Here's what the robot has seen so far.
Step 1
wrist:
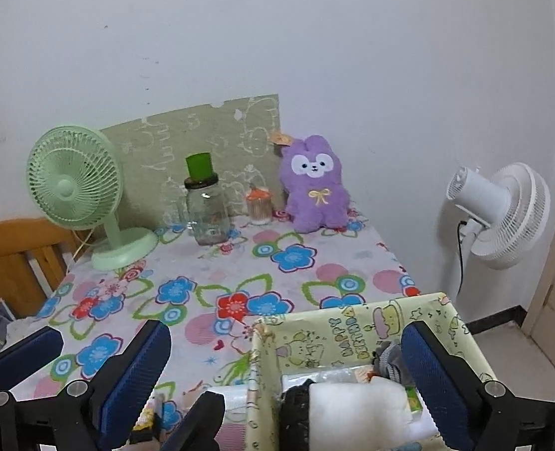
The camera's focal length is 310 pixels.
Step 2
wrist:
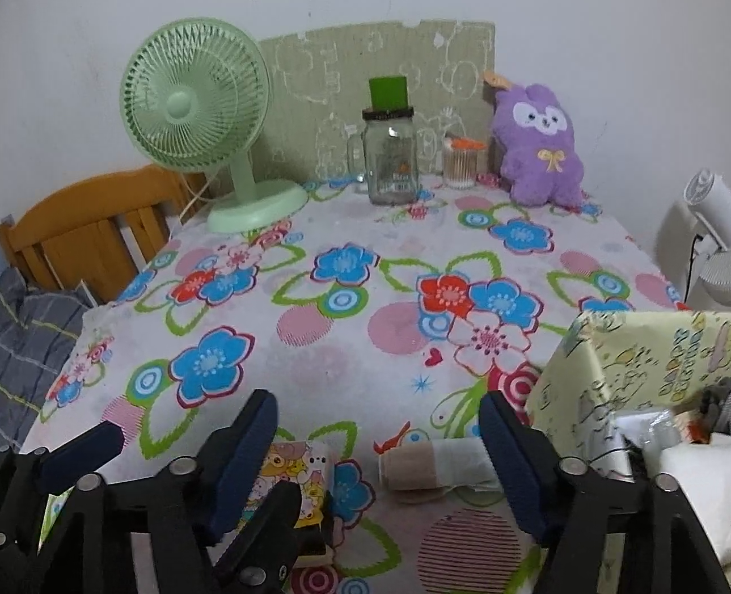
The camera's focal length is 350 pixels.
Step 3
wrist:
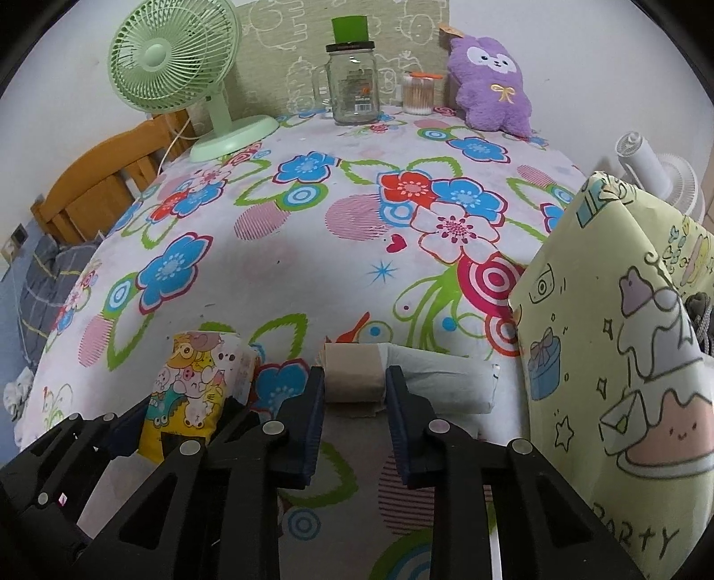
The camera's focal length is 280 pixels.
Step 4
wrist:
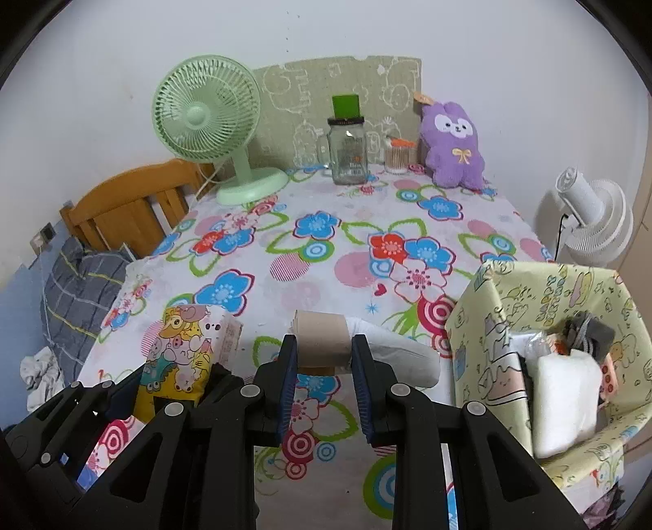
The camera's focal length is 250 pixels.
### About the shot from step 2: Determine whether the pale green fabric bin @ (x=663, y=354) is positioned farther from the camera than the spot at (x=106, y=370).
No.

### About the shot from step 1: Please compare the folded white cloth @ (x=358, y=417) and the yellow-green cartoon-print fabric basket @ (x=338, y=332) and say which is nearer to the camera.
The folded white cloth.

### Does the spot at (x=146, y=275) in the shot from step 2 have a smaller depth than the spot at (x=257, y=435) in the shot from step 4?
No.

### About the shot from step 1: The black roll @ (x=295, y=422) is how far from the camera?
229 mm.

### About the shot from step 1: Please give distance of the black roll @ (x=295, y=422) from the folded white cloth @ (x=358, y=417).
58 mm.

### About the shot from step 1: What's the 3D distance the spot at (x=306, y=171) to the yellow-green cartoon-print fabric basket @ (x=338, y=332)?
416 mm.

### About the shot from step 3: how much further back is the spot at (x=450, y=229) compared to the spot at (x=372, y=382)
77 mm.

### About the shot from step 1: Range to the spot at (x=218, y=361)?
358 mm.

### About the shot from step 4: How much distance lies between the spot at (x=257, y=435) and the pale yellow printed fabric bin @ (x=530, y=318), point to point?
233 mm.

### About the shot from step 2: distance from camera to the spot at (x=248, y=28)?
449 mm.

